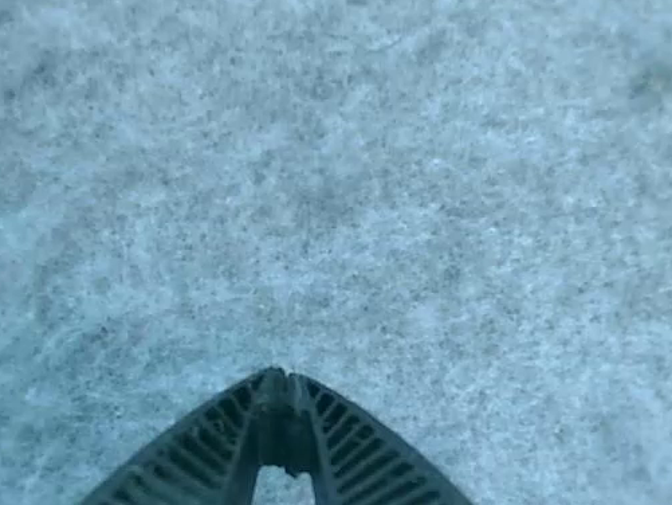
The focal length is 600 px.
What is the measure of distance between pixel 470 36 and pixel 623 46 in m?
0.036

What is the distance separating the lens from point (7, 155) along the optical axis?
145 millimetres

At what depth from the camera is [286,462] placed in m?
0.114

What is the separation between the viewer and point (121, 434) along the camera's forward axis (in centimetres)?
13.2

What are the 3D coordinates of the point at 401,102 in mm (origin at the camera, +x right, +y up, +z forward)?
(15, 35, 144)

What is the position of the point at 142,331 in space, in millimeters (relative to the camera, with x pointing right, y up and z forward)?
(-44, -18, 136)

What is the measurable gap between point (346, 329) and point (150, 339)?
0.044 metres

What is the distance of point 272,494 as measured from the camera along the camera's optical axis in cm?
12.9

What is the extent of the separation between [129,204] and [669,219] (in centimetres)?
12.3

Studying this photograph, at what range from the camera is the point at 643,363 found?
13.2 cm

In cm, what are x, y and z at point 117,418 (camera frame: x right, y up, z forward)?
(-4.8, -3.7, 13.2)

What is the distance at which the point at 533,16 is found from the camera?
5.79 inches

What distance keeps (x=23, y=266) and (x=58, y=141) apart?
3.1 centimetres

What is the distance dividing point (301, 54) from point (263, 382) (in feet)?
0.259

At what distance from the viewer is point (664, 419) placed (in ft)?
0.426

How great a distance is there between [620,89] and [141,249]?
11.7 centimetres

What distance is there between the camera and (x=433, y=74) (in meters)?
0.145

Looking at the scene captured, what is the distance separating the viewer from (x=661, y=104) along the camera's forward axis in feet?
0.468
